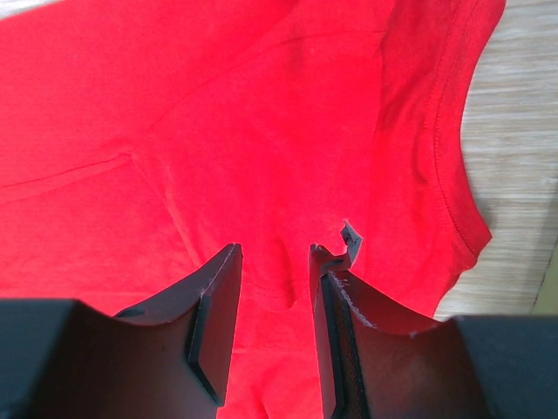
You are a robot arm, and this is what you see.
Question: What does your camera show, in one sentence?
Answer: My two dark gripper fingers are over a bright red piece of fabric, which looks like a garment, spread on a pale wood-grain surface.

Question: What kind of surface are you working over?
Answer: It is a pale surface with a wood-grain look.

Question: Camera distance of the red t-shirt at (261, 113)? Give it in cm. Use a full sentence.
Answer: From the viewpoint of this photo, the red t-shirt at (261, 113) is 23.7 cm away.

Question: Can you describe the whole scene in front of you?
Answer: A bright red cloth that looks like a garment, with folds and a stitched edge, fills most of the view. My two black gripper fingers reach in from the bottom, apart from each other. A pale wood-grain surface shows at the right, along with part of an olive-green object at the edge.

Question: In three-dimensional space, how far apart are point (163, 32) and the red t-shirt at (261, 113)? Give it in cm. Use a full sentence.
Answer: Point (163, 32) and the red t-shirt at (261, 113) are 8.4 cm apart.

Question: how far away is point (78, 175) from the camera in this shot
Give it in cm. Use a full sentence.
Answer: Point (78, 175) appears at a camera distance of 29.1 cm.

